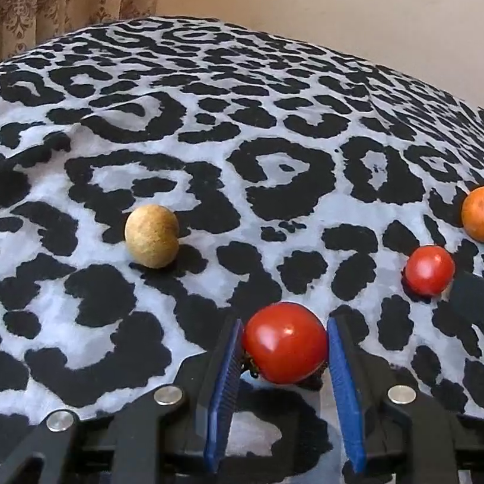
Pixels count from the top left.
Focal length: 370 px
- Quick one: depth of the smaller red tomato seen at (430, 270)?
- About 18.0 cm.
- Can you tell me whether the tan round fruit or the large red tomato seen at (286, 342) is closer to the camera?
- The large red tomato.
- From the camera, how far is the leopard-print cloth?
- About 12.5 cm.
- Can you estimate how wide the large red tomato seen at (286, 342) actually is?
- About 2.7 cm.
